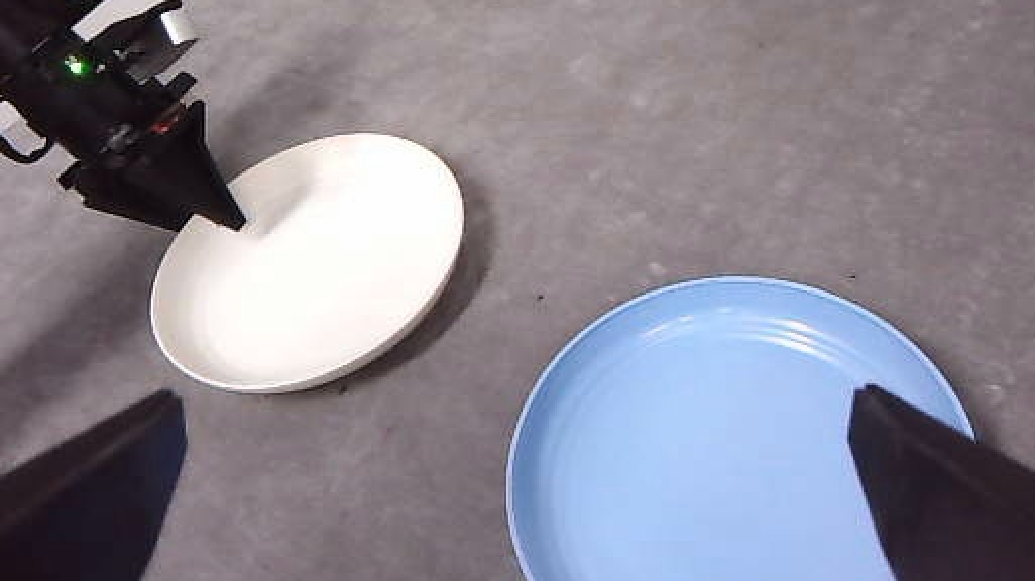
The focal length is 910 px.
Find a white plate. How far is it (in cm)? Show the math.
Location: (309, 265)
Edge pixels: (194, 378), (432, 151)
Size in the image = √((432 − 194)² + (378 − 151)²) = 329 px
True size ≈ 19.7 cm
Distance from the camera = focal length × true size / size in the image = 910 × 19.7 / 329 = 54.5 cm
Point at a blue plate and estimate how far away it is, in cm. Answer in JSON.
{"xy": [723, 485], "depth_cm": 40.7}
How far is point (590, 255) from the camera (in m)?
0.524
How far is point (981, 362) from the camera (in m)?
0.421
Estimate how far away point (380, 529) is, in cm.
44.4
